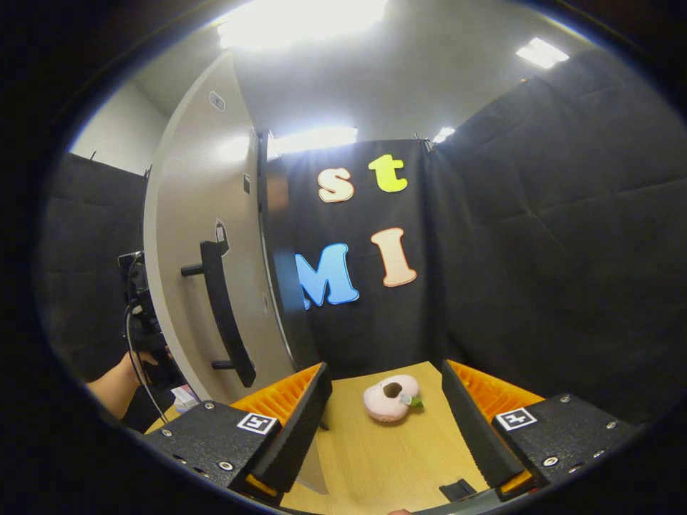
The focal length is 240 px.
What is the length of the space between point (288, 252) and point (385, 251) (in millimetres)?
549

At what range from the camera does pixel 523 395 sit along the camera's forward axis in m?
0.07

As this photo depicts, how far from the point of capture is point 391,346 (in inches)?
37.54

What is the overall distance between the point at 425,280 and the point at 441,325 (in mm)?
255

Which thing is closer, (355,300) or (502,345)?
(502,345)

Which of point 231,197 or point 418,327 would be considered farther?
point 418,327

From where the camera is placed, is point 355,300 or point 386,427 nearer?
point 386,427

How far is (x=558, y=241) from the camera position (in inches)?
18.69

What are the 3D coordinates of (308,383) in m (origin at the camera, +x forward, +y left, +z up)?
(0.115, 0.024, -0.083)

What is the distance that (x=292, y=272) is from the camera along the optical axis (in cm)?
64.0

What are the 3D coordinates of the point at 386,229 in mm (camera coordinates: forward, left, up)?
(1083, -203, 156)

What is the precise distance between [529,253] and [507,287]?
0.17 m

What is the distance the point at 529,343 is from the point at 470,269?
42.8 cm

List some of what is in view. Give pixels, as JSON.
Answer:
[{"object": "wooden tabletop", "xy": [389, 458]}, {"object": "door", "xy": [195, 257]}]

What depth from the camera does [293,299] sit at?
0.58 meters

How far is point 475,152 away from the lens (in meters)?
0.80

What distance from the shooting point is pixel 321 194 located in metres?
1.15

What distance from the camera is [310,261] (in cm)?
104.8
